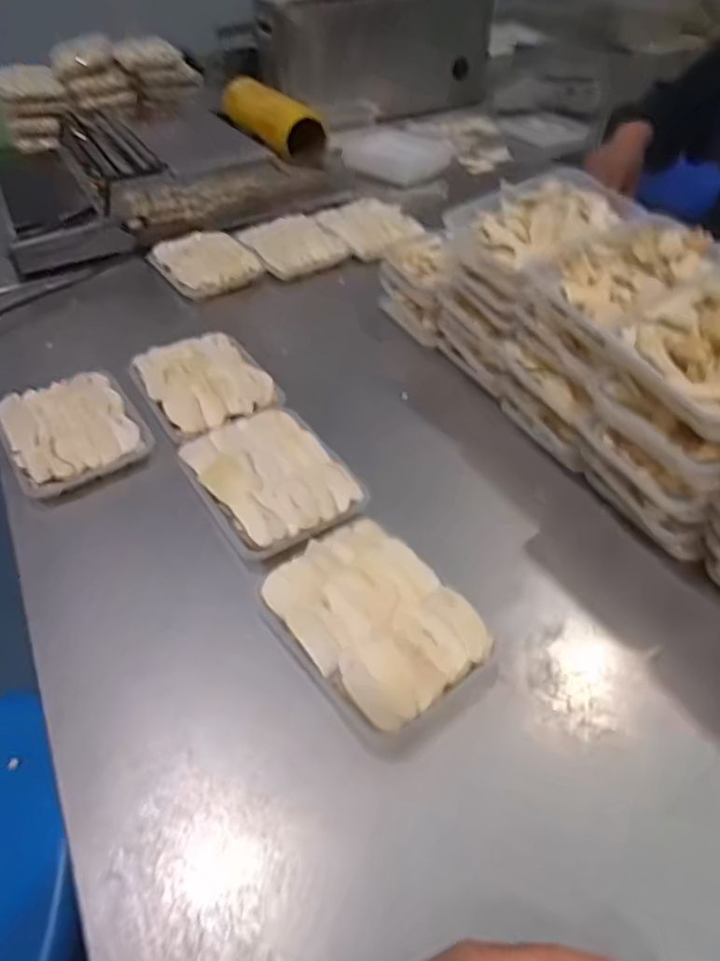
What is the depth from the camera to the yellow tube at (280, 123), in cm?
122.9
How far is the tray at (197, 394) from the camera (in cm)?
74.6
